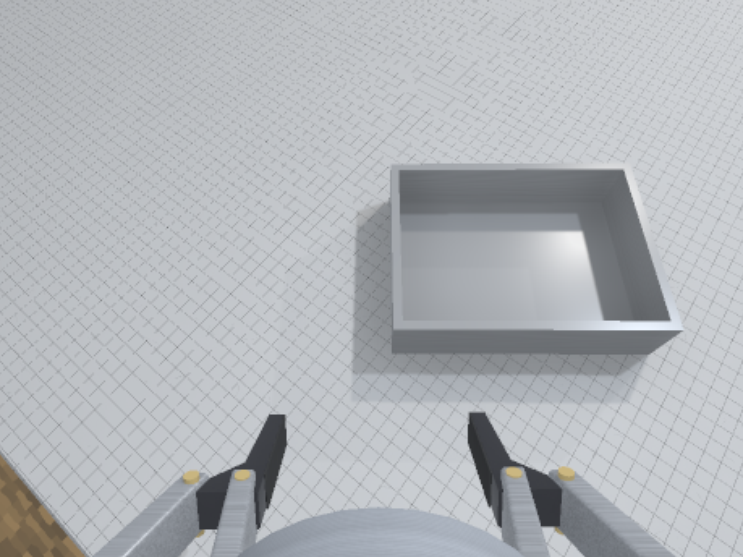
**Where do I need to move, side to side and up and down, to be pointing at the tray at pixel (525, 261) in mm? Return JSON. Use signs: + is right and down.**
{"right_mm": 99, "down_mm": -28}

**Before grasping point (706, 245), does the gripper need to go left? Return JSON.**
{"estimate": false}

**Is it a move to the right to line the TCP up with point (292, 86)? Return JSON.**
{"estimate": false}

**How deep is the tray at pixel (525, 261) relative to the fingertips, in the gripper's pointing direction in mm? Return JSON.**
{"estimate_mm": 155}

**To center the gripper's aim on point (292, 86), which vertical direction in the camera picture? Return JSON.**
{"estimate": "up"}

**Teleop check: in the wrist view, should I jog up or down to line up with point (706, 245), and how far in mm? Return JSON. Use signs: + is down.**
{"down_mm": -37}

